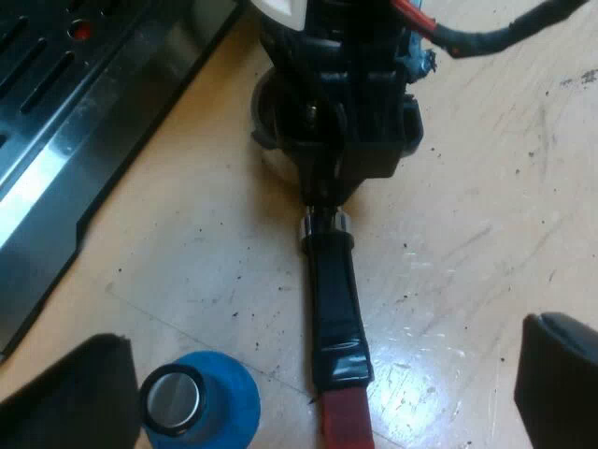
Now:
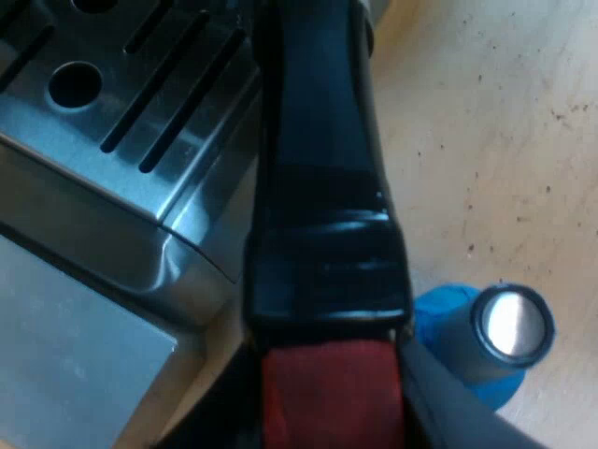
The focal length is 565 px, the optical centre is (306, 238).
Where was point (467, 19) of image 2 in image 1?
hidden
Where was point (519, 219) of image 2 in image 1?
[279, 288]
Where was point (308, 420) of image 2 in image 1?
out of view
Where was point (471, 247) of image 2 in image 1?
[235, 314]
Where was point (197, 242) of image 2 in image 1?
out of view
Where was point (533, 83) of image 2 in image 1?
hidden
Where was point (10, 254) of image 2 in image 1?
out of view
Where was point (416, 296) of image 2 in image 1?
[180, 359]
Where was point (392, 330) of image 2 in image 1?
on the gripper
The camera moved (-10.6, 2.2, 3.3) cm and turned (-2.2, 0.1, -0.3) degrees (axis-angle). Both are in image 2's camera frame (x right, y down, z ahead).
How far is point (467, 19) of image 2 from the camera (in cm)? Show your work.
Same point in image 1: hidden, so can't triangulate
Depth ~ 28.0 cm
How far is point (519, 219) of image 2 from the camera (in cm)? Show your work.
Same point in image 1: (279, 288)
Lens distortion: small
With the camera's turn undone = (279, 288) rotated by (2.2, -0.1, 0.3) degrees = (278, 266)
Shift in x = 278 - 519 = -241 px
Pixels from centre = 278 - 306 = -28 px
Depth = (focal length * move right - pixels from centre * move ahead) / shift = (565 * (-10.6) - (-28) * 3.3) / (-241) = (-5989 - (-92.4)) / (-241) = -5896.6 / (-241) = 24.5 cm
